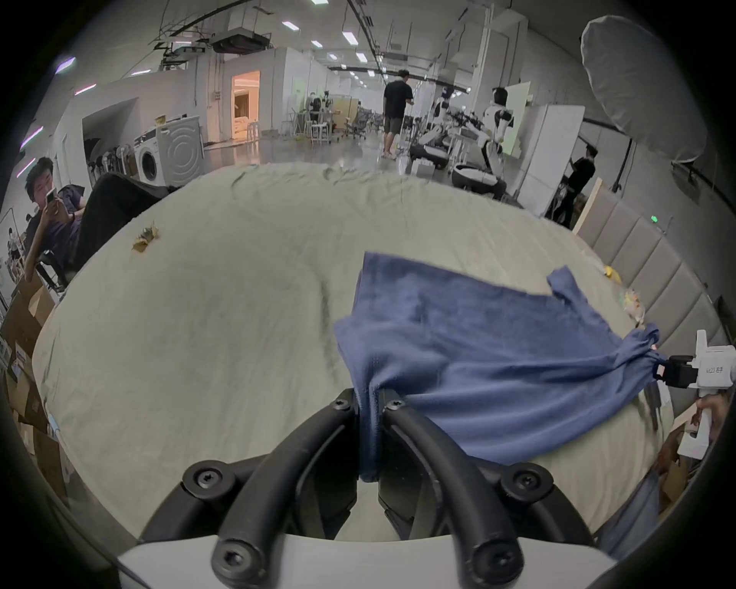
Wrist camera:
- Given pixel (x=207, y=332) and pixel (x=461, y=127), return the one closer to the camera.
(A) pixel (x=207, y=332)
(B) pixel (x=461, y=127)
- (A)
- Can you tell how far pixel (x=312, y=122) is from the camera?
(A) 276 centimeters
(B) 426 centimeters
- (B)
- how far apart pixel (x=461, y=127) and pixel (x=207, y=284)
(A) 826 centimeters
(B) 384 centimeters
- (B)
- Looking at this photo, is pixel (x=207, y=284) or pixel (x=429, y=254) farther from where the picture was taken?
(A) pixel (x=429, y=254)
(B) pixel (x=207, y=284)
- (A)
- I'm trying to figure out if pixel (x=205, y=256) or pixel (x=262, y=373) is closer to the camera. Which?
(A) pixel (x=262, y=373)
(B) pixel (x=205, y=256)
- (A)
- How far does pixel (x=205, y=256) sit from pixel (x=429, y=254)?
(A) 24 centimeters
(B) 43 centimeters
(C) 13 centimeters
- (B)
